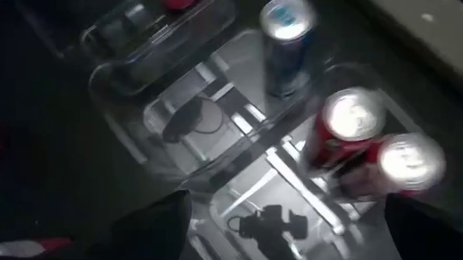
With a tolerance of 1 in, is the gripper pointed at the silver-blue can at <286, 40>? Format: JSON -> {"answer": false}
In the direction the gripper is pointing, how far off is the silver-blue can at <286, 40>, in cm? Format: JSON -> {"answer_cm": 20.4}
